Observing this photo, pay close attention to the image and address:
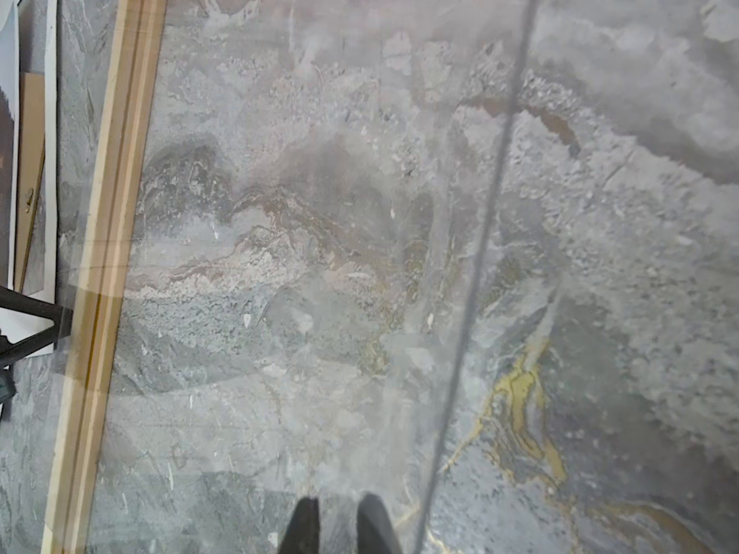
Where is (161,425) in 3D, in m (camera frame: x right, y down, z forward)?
(-0.115, 0.076, 0.237)

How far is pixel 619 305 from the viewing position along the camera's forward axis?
117 millimetres

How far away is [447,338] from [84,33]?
0.370 meters

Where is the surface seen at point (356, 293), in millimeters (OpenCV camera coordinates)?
(-6, 5, 165)

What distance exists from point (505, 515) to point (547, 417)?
0.030 meters

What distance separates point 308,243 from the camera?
0.180 meters

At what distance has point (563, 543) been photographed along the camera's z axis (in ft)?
0.400

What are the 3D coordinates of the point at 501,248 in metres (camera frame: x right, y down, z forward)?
(0.038, -0.008, 0.135)

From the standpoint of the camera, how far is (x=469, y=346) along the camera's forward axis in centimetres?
13.9

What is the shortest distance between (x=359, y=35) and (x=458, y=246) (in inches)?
3.51

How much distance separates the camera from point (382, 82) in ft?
0.533

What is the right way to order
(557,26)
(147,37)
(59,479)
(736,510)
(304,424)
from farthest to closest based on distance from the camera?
(59,479)
(147,37)
(304,424)
(557,26)
(736,510)

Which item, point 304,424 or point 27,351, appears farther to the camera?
point 27,351

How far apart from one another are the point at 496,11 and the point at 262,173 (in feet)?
0.369

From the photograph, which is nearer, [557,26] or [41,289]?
[557,26]

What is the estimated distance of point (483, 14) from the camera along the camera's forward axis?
141 millimetres

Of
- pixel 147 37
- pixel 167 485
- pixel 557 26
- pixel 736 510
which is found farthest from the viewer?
pixel 147 37

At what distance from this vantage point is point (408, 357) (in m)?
0.151

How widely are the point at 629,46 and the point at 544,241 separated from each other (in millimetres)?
51

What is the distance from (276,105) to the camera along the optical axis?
0.196m

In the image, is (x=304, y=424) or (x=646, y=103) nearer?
(x=646, y=103)

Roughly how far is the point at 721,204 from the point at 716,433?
1.91 inches

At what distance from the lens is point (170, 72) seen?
25.1 centimetres
